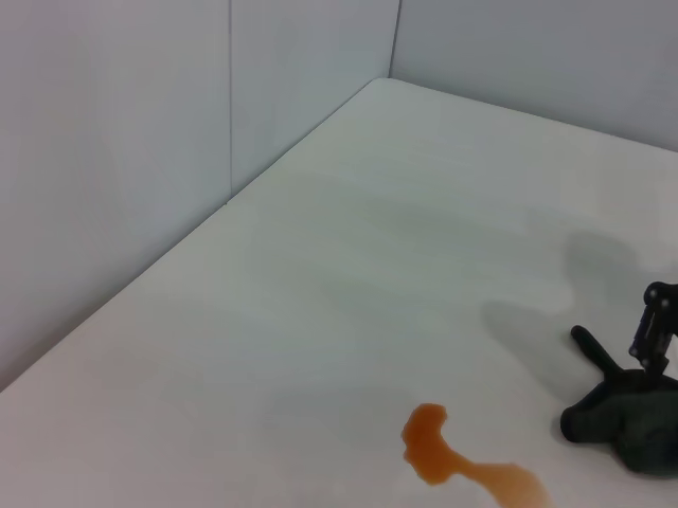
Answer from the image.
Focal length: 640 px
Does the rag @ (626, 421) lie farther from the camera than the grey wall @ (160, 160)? No
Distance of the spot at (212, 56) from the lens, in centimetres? 50cm
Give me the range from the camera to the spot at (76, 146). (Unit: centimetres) 41cm
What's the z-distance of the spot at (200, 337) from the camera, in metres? 0.47m
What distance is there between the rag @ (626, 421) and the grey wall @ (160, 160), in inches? 15in
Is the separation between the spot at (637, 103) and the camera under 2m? Yes
